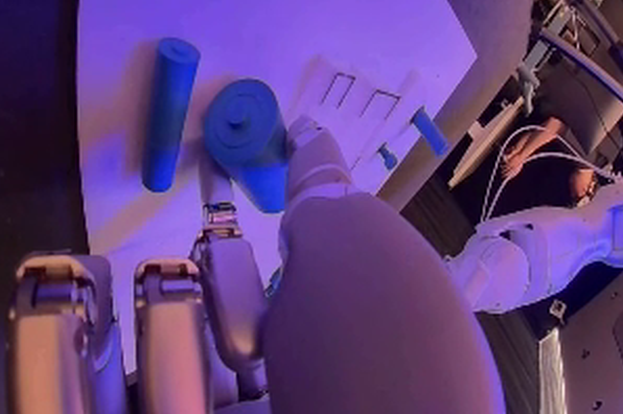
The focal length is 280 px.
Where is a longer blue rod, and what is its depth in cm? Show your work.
Position in the image: (164, 113)
Edges: (150, 188), (181, 41)
Span in pixels = √((181 − 150)² + (188 − 41)²) = 150 px
Real span ≈ 4.9 cm
Depth = focal length × real span / span in pixels = 280 × 4.9 / 150 = 9.1 cm
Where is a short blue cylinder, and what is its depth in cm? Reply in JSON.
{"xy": [245, 128], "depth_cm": 11.2}
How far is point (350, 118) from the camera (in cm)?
16.2
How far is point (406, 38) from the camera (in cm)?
16.3
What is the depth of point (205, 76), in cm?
10.2
